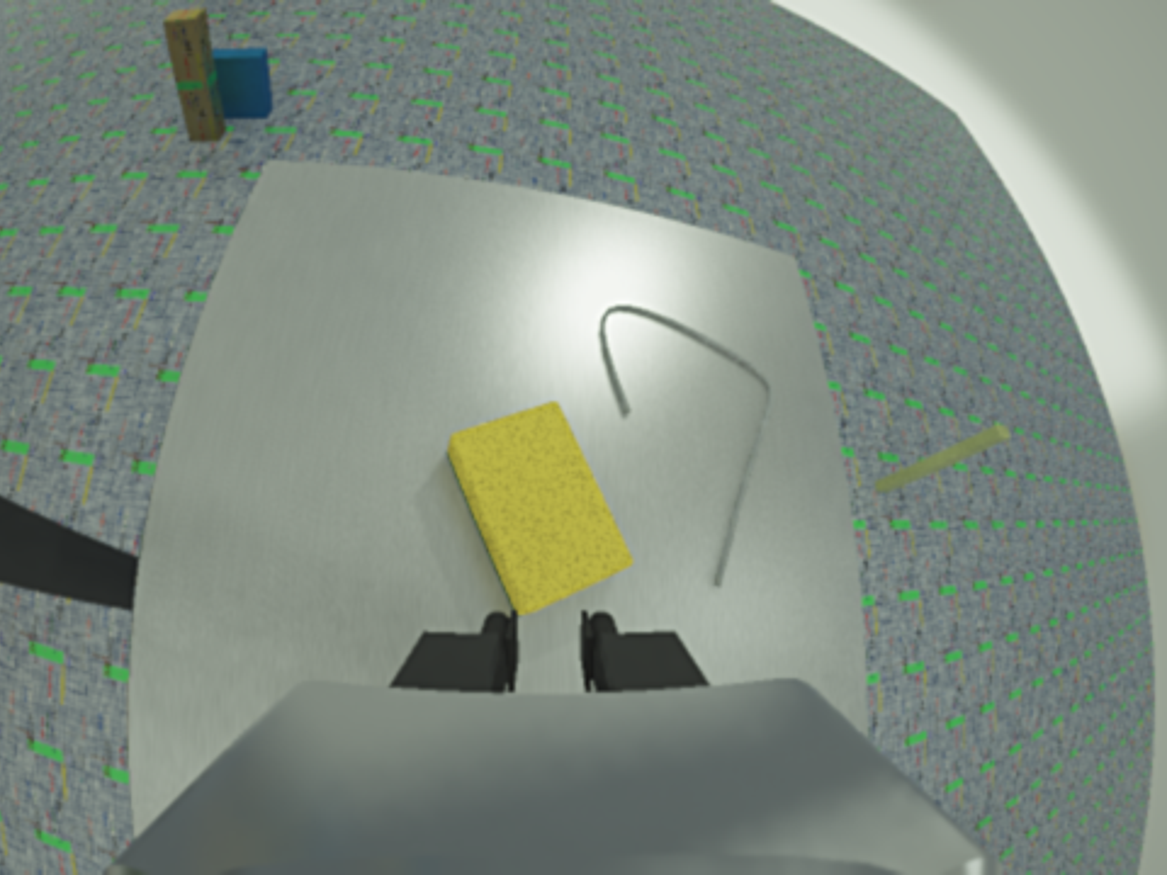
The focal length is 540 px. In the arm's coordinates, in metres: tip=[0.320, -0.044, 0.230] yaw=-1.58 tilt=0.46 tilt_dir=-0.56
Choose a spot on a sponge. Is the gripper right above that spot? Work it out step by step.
Sponge: pixel (536, 506)
Going straight down, the gripper lands at: (477, 638)
Gap right in the image ~ 0.029 m
Gap up in the image ~ 0.076 m
Image right, in the arm's axes = (cos(yaw), sin(yaw)) = (cos(-1.58), sin(-1.58)) = (-0.009, -1.000)
Image up, in the arm's axes = (-sin(yaw), cos(yaw)) = (1.000, -0.009)
Move = gap right * image right + gap up * image up = 0.029 * (-0.009, -1.000) + 0.076 * (1.000, -0.009) = (0.076, -0.030) m
Goal = tip + move = (0.320, -0.044) + (0.076, -0.030) = (0.396, -0.074) m
Distance to move = sqrt(0.076**2 + (-0.030)**2) = 0.082 m
Lined up (within 0.02 m)? 0.082 >= 0.02, so no
